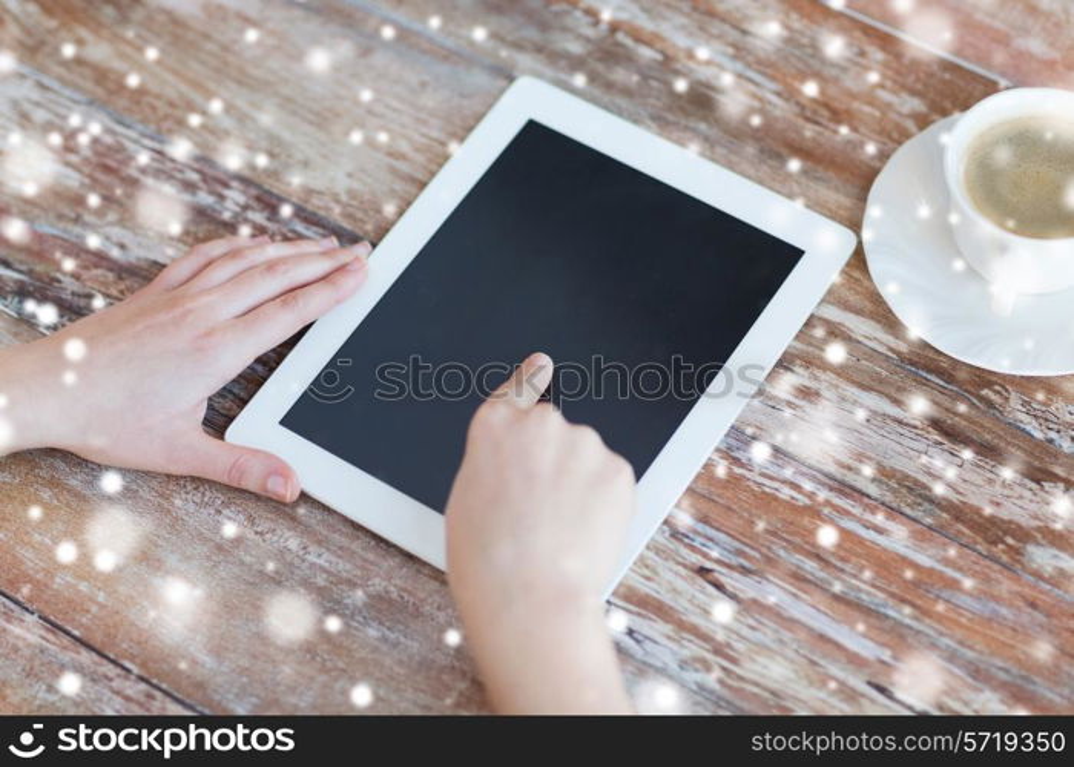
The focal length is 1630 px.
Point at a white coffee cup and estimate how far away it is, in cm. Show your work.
Location: (987, 235)
Edge pixels: (996, 94), (1010, 310)
Size in the image = √((1010 − 996)² + (310 − 94)²) = 216 px
Actual size ≈ 9.4 cm
Distance from the camera = focal length × actual size / size in the image = 1630 × 9.4 / 216 = 70.9 cm
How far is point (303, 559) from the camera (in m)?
0.715
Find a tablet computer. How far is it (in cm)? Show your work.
Location: (563, 290)
Edge pixels: (237, 442), (803, 207)
Size in the image = √((803 − 237)² + (442 − 207)²) = 613 px
Actual size ≈ 28.1 cm
Distance from the camera = focal length × actual size / size in the image = 1630 × 28.1 / 613 = 74.7 cm
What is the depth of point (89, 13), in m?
0.837
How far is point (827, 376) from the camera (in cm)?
74.1
